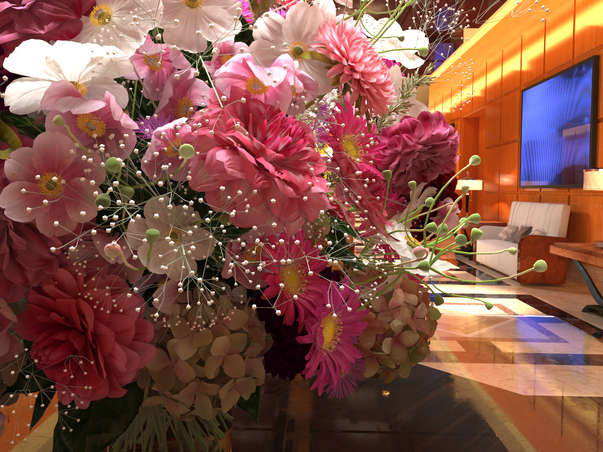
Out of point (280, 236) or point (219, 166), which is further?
point (280, 236)

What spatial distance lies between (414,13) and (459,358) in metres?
6.23

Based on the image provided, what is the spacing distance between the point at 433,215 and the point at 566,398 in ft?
1.51

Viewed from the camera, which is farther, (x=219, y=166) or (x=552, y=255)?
(x=552, y=255)

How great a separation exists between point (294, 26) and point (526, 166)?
7.79 metres

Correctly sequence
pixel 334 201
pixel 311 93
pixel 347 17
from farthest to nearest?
pixel 334 201 > pixel 347 17 > pixel 311 93

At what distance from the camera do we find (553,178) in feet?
21.8

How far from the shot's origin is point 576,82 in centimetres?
611

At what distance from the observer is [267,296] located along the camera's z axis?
0.41 metres

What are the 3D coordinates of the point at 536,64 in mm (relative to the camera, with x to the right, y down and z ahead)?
(3301, -1980, 7341)

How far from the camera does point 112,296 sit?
38 cm

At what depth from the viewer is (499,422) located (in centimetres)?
73

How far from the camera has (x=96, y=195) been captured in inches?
11.4

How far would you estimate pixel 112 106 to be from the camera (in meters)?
0.32

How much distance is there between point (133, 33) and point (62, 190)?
12cm

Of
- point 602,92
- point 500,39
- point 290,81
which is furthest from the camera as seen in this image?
point 500,39

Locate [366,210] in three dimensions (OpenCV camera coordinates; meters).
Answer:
(0.05, 0.00, 0.40)

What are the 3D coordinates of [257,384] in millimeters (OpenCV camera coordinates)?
(-38, 157, 456)

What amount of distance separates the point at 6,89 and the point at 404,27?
7309 mm

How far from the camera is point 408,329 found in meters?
0.51

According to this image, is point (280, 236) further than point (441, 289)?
No

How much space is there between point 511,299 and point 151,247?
212 inches

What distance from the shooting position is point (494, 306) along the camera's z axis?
4.85 metres
